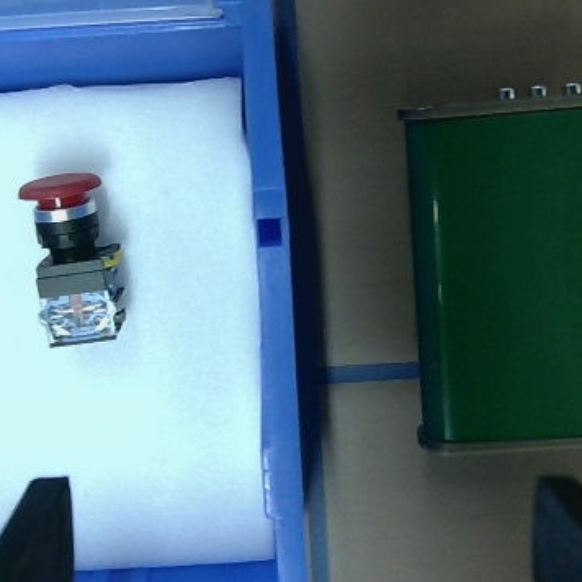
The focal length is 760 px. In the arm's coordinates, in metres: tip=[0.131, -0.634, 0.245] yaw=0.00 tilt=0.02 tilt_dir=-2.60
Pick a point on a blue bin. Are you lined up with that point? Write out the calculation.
Blue bin: pixel (280, 314)
Spot straight below the gripper: (293, 343)
Offset right in the picture ≈ -0.004 m
Offset up in the picture ≈ 0.011 m
Picture right, in the arm's axes = (cos(yaw), sin(yaw)) = (cos(0.00), sin(0.00)) = (1.000, 0.000)
Picture up, in the arm's axes = (-sin(yaw), cos(yaw)) = (0.000, 1.000)
Move = offset right × picture right + offset up × picture up = -0.004 × (1.000, 0.000) + 0.011 × (0.000, 1.000) = (-0.004, 0.011) m
Target = tip + move = (0.131, -0.634) + (-0.004, 0.011) = (0.127, -0.623) m
Distance to move = √((-0.004)² + 0.011²) = 0.012 m
Lined up (within 0.02 m)? 0.012 < 0.02, so yes
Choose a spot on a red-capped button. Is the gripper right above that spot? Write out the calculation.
Red-capped button: pixel (77, 259)
Spot straight below the gripper: (293, 343)
Offset right in the picture ≈ -0.097 m
Offset up in the picture ≈ 0.018 m
Picture right, in the arm's axes = (cos(yaw), sin(yaw)) = (cos(0.00), sin(0.00)) = (1.000, 0.000)
Picture up, in the arm's axes = (-sin(yaw), cos(yaw)) = (0.000, 1.000)
Move = offset right × picture right + offset up × picture up = -0.097 × (1.000, 0.000) + 0.018 × (0.000, 1.000) = (-0.097, 0.018) m
Target = tip + move = (0.131, -0.634) + (-0.097, 0.018) = (0.034, -0.616) m
Distance to move = √((-0.097)² + 0.018²) = 0.099 m
Lined up (within 0.02 m)? 0.099 ≥ 0.02, so no
